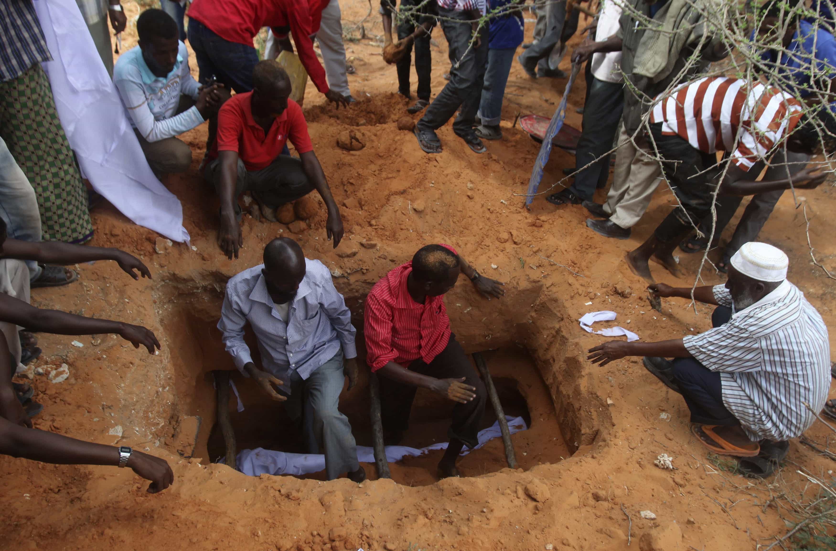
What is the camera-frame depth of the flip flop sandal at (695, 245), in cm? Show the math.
Edge pixels: (679, 244), (707, 244)
True size across the line of sight ≈ 21.6 cm
Size in the image = 707 − 679 = 28 px
Focal length ≈ 520 px
Distance from the camera = focal length × true size ÷ size in the image = 520 × 21.6 ÷ 28 = 401.1 cm
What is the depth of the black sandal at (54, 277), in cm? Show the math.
Edge pixels: (30, 280), (78, 277)
True size across the line of sight ≈ 27.3 cm
Size in the image = √((78 − 30)² + (280 − 277)²) = 48 px
Distance from the camera = focal length × true size ÷ size in the image = 520 × 27.3 ÷ 48 = 295.8 cm
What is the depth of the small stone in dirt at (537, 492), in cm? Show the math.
Edge pixels: (527, 484), (549, 498)
True size across the line of sight ≈ 12.2 cm
Size in the image = √((549 − 527)² + (498 − 484)²) = 26 px
Distance from the camera = focal length × true size ÷ size in the image = 520 × 12.2 ÷ 26 = 244.0 cm
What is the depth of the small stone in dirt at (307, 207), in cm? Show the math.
Edge pixels: (305, 195), (305, 220)
True size across the line of sight ≈ 17.5 cm
Size in the image = 220 − 195 = 25 px
Distance from the camera = focal length × true size ÷ size in the image = 520 × 17.5 ÷ 25 = 364.0 cm
